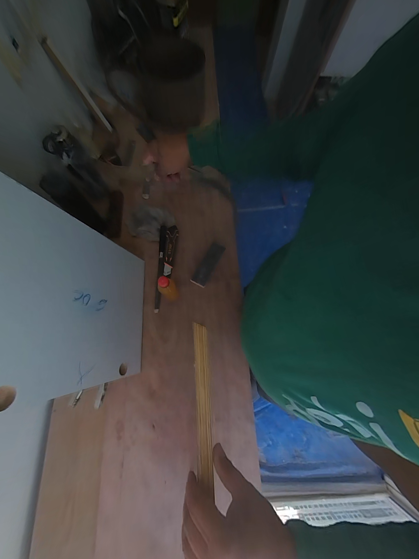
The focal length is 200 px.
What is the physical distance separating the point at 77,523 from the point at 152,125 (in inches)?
56.35

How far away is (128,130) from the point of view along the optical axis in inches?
36.57

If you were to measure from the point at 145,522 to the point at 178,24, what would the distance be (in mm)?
1746

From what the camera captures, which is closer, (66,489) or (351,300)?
(351,300)

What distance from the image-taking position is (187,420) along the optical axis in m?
0.624

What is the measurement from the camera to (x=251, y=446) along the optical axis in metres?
0.605

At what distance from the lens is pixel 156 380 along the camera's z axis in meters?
0.643

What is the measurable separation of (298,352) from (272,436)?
1.276 metres

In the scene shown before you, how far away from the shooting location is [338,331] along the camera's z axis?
0.195 meters

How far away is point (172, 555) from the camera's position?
1.820 ft

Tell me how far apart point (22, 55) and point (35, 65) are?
0.055 metres

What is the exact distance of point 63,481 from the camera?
561mm

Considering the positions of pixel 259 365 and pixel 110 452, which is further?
pixel 110 452

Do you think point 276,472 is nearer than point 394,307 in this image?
No

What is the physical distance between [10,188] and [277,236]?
4.728 ft

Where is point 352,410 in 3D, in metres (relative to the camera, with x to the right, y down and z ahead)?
(0.133, 0.122, 0.186)

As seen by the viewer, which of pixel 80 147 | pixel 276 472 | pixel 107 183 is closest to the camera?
pixel 80 147

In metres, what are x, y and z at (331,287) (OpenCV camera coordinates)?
(0.124, 0.008, 0.202)

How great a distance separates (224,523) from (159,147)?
3.923ft

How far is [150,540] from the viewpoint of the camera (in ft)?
1.733

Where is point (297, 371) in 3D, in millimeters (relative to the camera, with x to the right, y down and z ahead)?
(108, 112, 244)

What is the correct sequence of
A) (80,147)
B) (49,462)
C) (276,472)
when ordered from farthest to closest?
(276,472) → (80,147) → (49,462)

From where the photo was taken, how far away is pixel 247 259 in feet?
4.686
